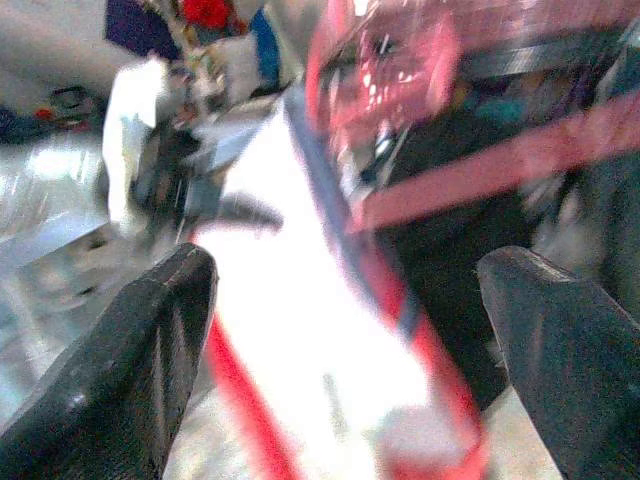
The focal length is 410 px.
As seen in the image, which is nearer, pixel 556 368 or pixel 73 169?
pixel 556 368

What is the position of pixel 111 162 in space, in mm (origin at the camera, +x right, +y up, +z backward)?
(-131, 45, -254)

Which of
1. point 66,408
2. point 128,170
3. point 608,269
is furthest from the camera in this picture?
point 608,269

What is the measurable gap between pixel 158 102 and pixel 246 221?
111 millimetres

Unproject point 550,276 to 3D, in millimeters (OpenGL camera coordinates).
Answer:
(44, -8, -76)

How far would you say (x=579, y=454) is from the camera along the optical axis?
0.068 m

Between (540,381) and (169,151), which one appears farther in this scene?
(169,151)

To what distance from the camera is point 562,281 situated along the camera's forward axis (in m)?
0.075

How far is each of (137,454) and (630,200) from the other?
1.050 meters

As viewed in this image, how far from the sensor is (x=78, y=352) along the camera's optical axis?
61 millimetres

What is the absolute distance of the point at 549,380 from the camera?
0.073 meters

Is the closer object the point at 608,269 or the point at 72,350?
the point at 72,350

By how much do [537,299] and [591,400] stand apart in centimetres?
1.8

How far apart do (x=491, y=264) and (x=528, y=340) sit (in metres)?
0.022

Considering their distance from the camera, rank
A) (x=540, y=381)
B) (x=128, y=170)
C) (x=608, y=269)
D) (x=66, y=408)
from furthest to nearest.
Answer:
(x=608, y=269), (x=128, y=170), (x=540, y=381), (x=66, y=408)

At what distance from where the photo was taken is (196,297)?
86mm

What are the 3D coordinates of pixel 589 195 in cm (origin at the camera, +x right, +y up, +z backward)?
(67.1, 9.3, -99.0)

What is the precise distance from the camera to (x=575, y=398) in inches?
2.62

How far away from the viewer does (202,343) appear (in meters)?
0.093

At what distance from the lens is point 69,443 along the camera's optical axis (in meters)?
0.052

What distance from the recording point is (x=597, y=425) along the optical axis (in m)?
0.063

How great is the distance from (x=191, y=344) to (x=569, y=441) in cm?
7.4
